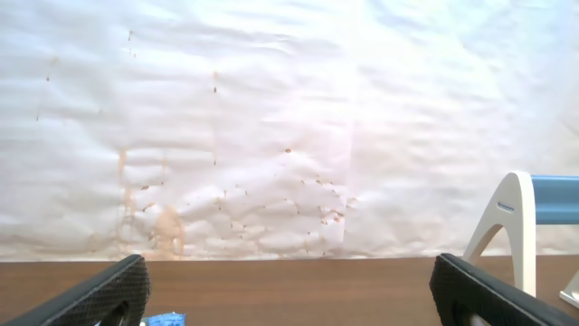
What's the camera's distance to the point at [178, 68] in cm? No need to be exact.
57 cm
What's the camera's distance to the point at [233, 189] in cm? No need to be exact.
63 cm
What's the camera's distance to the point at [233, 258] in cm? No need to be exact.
65 cm
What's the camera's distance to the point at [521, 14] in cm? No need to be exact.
68 cm
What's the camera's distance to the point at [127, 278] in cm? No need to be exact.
9 cm
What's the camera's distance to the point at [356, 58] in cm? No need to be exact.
63 cm
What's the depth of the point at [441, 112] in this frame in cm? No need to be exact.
68 cm
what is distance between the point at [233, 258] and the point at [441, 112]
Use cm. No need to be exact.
59 cm
